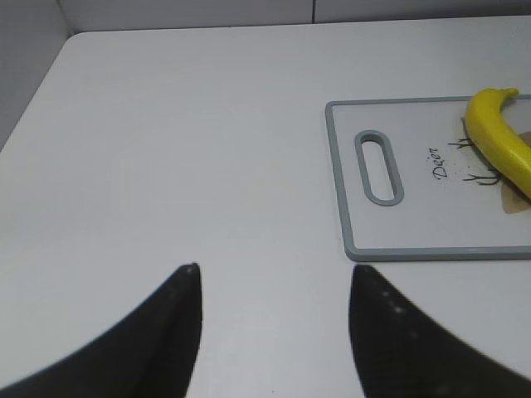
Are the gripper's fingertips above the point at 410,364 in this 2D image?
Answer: Yes.
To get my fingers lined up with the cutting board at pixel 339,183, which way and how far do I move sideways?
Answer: 7.3 cm right, approximately.
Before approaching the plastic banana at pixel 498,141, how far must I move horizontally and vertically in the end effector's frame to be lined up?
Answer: Move the gripper 23.2 cm right and 3.2 cm down.
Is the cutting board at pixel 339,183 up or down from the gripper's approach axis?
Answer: For pointing at the cutting board at pixel 339,183, the required vertical shift in gripper coordinates is down.
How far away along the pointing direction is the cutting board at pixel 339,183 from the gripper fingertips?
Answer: 30.7 cm along the approach axis.
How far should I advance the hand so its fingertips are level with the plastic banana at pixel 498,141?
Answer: 31.0 cm more.
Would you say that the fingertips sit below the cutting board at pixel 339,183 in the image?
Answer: Yes.
